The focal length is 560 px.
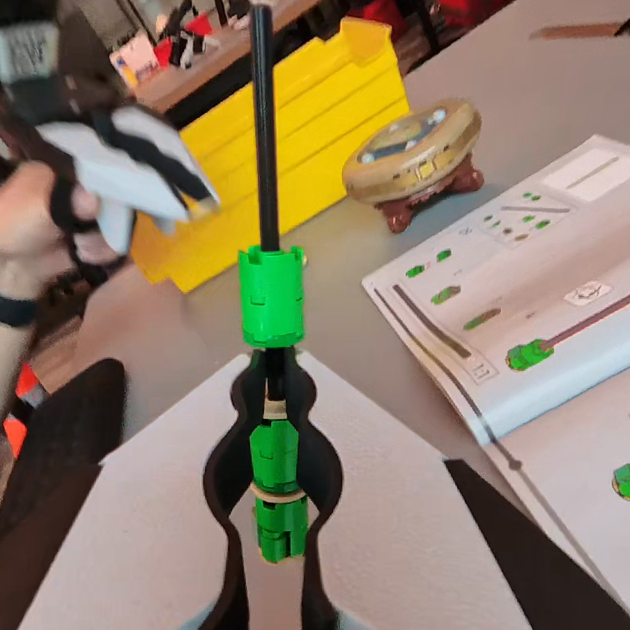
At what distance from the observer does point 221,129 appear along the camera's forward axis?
0.699 m

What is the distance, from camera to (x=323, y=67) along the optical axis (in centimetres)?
68.6

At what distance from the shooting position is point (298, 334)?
14.0 cm

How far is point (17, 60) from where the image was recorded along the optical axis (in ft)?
1.153

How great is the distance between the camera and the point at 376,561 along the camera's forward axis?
74mm

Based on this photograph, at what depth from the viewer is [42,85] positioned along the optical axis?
1.189 ft

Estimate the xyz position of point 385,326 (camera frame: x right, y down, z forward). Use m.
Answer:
(0.041, 0.010, 0.349)

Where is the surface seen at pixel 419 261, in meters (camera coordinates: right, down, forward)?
(0.068, -0.031, 0.389)

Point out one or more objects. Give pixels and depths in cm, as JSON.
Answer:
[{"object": "round gold-and-brown model", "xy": [413, 156], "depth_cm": 39.8}, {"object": "black axle rod", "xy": [262, 127], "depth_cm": 13.0}]

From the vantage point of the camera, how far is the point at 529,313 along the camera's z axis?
27.1 centimetres

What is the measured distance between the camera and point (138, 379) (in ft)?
1.548
